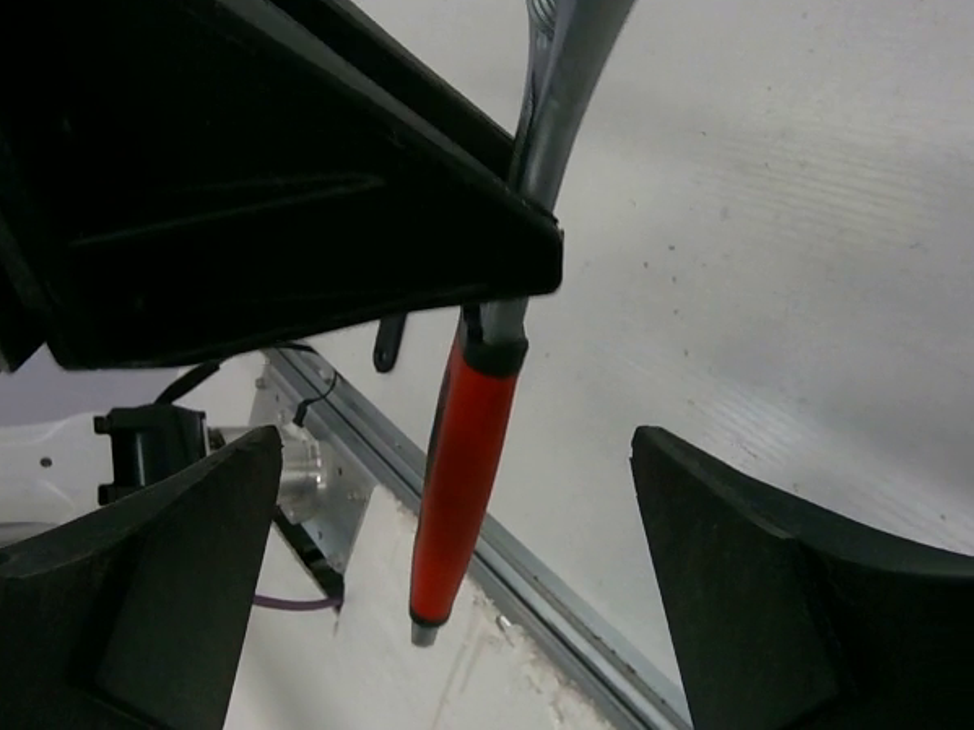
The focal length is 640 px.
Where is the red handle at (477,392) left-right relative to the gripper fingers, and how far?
Right: 5 millimetres.
